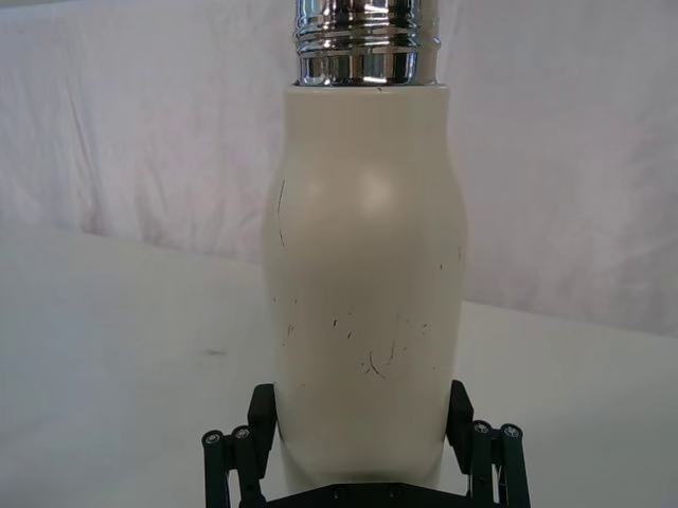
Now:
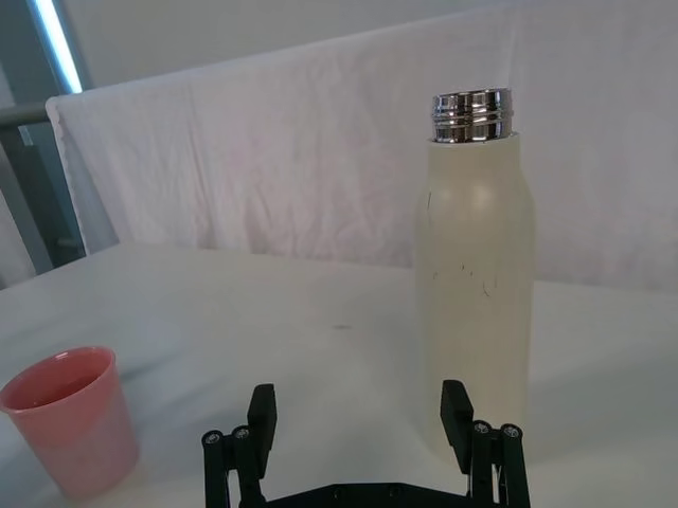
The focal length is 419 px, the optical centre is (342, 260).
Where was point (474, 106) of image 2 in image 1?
[366, 10]
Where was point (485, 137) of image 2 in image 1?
[386, 78]
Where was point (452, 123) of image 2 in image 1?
[328, 46]
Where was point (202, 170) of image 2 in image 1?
[84, 135]
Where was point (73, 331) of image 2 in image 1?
out of view
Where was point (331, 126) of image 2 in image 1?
[239, 93]
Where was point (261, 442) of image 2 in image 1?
on the gripper
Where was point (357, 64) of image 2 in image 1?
[272, 17]
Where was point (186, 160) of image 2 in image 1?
[64, 120]
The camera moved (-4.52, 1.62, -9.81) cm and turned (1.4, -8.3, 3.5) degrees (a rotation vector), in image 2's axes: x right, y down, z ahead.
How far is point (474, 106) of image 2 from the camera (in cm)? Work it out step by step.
Same point in image 1: (366, 10)
Lens distortion: small
Corrected for the turn = (366, 10) rotated by (-1.4, 8.3, -3.5) degrees = (412, 17)
Disparity in y = 17 - 106 = -89 px
Pixels from centre = 17 - 260 = -243 px
Depth = (focal length × move down - pixels from centre × move ahead) / disparity = (419 × 1.62 - (-243) × (-9.81)) / (-89) = (678.78 - 2383.83) / (-89) = -1705.05 / (-89) = 19.2 cm
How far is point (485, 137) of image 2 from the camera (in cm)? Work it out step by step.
Same point in image 1: (386, 78)
Lens distortion: small
Corrected for the turn = (386, 78) rotated by (-1.4, 8.3, -3.5) degrees = (437, 82)
Disparity in y = 82 - 137 = -55 px
Pixels from centre = 82 - 260 = -178 px
Depth = (focal length × move down - pixels from centre × move ahead) / disparity = (419 × 1.62 - (-178) × (-9.81)) / (-55) = (678.78 - 1746.18) / (-55) = -1067.4 / (-55) = 19.4 cm
